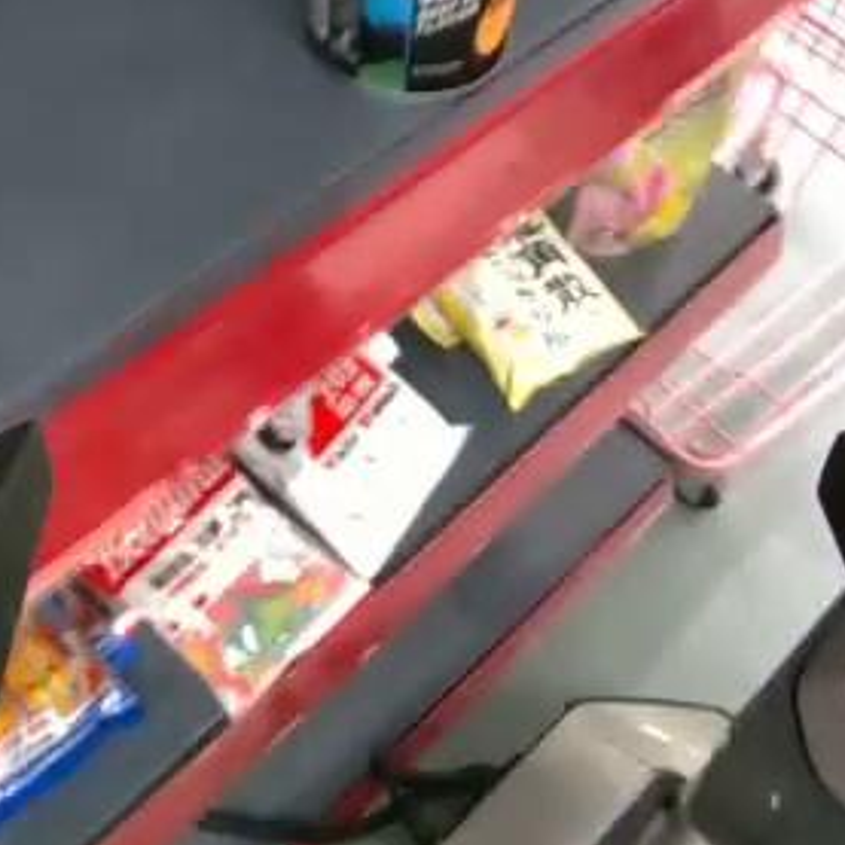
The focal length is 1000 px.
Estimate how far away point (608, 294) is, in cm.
81.6
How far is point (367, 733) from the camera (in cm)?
106.4
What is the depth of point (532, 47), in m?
0.32
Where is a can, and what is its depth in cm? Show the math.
Pixel: (413, 1)
Endpoints: (309, 18), (510, 18)
Apparent size = 510 - 309 = 201 px
True size ≈ 6.0 cm
Distance = focal length * true size / apparent size = 1000 * 6.0 / 201 = 29.9 cm
